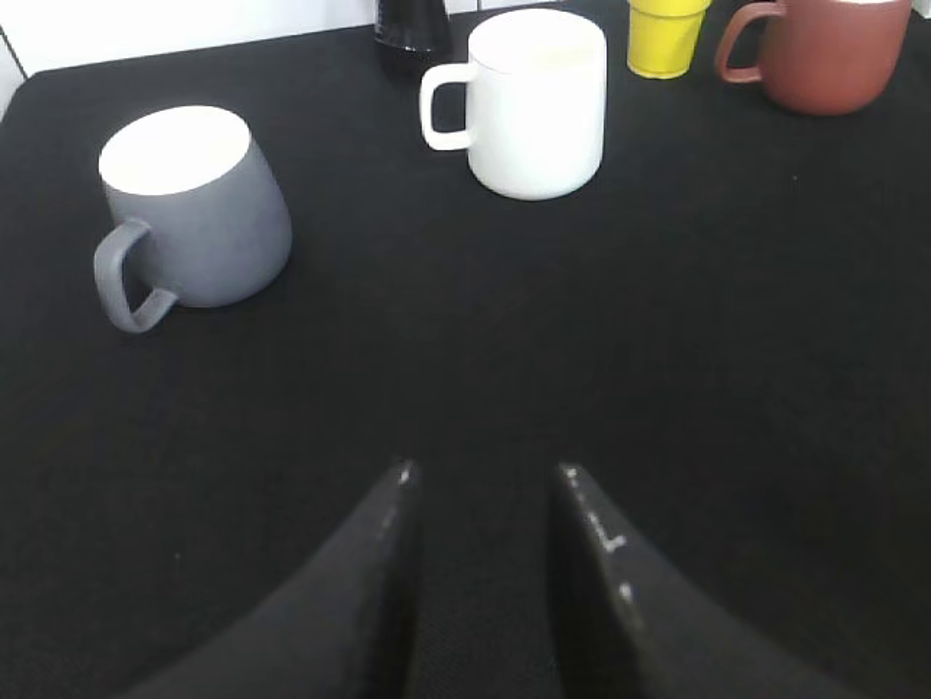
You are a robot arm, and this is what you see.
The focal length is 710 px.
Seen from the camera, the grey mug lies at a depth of 35.5 centimetres.
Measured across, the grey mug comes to 8.9 centimetres.
